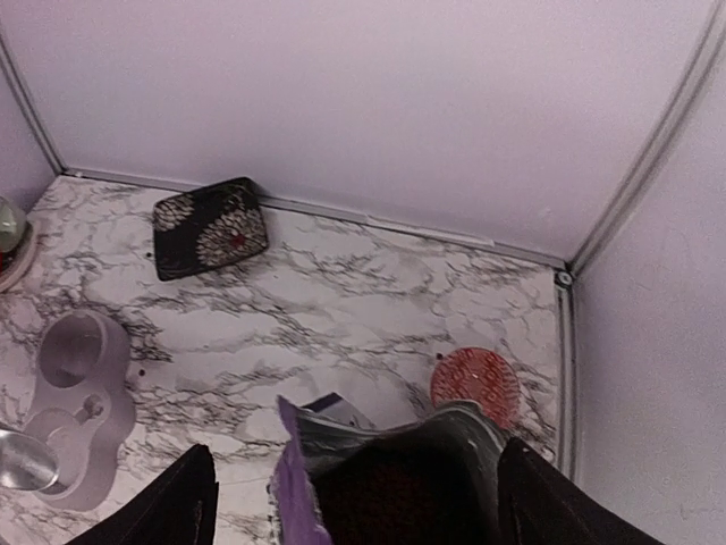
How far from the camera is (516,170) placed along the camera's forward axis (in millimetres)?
549

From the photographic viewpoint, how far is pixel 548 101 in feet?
1.467

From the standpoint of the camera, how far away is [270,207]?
27.50 inches

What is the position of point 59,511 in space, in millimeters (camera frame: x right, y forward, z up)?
(-408, 362, -335)

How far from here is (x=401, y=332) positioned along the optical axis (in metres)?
0.556

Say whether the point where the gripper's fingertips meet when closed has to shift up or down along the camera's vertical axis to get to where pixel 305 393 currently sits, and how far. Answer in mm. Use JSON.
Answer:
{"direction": "down", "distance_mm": 111}

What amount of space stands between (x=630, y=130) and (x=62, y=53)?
983mm

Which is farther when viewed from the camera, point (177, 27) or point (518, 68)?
point (177, 27)

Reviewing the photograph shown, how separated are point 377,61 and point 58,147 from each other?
2.641 feet

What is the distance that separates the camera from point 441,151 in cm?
56.0

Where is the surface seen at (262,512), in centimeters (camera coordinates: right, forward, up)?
(-11.0, 40.3, -29.3)

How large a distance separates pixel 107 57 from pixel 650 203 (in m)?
0.919

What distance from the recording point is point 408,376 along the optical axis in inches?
20.35

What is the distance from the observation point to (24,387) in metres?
0.459

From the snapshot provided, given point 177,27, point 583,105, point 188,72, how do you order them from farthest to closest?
point 188,72, point 177,27, point 583,105

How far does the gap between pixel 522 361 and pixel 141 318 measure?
1.920 ft

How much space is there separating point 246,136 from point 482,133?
38.3 cm

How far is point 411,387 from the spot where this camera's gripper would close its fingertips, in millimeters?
433

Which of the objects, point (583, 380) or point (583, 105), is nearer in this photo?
point (583, 105)

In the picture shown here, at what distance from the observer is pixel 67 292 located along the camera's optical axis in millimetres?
570

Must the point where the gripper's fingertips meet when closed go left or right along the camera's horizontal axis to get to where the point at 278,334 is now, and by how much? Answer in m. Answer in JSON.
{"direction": "left", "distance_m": 0.108}

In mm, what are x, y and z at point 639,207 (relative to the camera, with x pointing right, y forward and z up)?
(433, 480, 95)

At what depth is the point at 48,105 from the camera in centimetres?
63.7

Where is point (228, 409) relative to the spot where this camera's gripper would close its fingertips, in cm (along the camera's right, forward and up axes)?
(-16.7, 38.5, -13.3)

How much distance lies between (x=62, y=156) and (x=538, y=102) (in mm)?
1024

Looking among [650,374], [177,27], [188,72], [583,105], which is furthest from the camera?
[188,72]

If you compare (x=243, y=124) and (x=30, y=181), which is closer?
(x=243, y=124)
